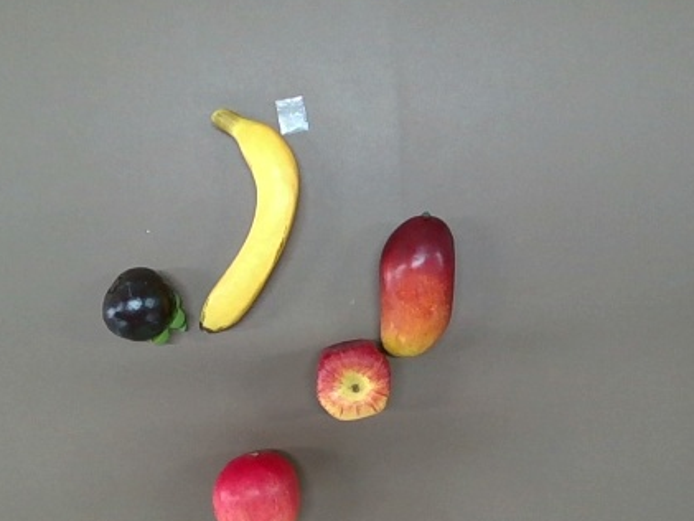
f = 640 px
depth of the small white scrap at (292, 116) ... 56.2cm.
